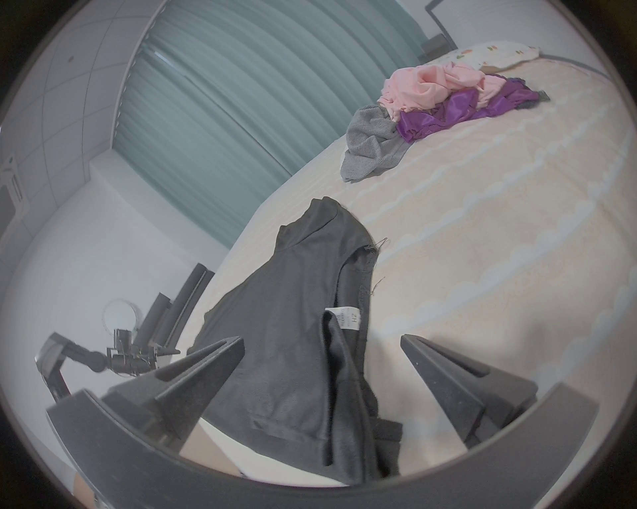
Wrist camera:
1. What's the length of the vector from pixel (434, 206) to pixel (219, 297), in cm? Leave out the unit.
64.5
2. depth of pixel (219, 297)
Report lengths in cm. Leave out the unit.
54.7
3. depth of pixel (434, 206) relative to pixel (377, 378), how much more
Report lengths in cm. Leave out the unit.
5.7
